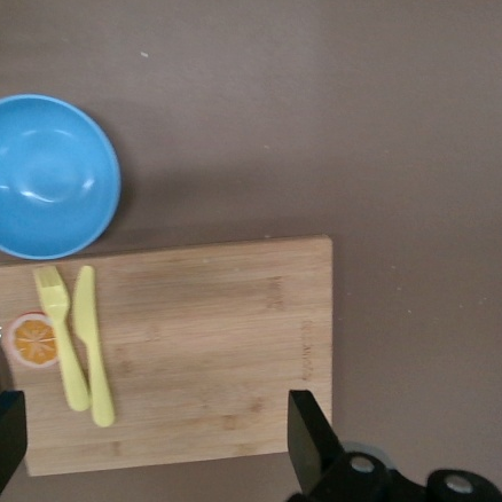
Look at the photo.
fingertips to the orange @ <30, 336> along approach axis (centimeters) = 25.9
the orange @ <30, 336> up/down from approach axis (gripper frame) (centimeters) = 6.2 down
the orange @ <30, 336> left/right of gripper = left
